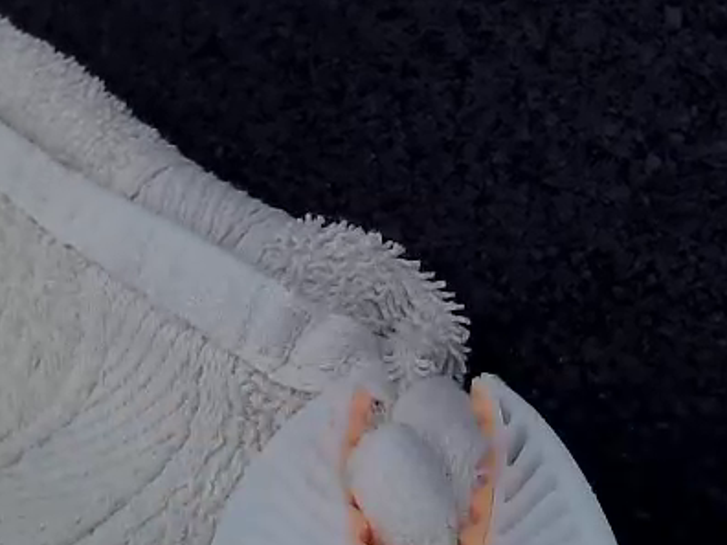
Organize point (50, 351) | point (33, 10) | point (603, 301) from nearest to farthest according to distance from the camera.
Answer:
point (603, 301), point (50, 351), point (33, 10)

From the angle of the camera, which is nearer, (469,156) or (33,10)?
(469,156)

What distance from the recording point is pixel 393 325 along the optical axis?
128mm

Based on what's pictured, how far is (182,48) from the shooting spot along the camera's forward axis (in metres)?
0.157

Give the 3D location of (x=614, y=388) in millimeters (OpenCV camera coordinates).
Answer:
(30, 14, 120)

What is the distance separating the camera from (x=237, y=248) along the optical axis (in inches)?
5.43

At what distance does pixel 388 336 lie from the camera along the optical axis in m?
0.127

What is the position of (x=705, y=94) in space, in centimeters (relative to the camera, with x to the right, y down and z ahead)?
(4.4, -2.3, 12.4)

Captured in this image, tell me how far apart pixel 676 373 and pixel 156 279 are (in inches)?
2.82

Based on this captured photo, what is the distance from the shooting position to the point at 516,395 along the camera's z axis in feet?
0.385

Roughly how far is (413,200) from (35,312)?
6.1 centimetres

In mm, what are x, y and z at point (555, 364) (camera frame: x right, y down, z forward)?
(23, 11, 123)

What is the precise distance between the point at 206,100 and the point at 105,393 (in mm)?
47

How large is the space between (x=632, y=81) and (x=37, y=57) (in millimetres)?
100

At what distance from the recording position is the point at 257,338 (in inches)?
5.20

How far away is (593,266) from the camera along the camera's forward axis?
0.124 meters

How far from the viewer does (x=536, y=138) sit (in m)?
0.131

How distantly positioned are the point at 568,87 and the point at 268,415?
0.191 feet

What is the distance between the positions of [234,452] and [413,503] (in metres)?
0.029

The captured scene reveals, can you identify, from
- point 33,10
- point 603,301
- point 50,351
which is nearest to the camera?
point 603,301

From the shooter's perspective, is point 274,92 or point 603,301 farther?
point 274,92

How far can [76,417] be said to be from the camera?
0.465 feet

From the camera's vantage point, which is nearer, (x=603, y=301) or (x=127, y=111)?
(x=603, y=301)
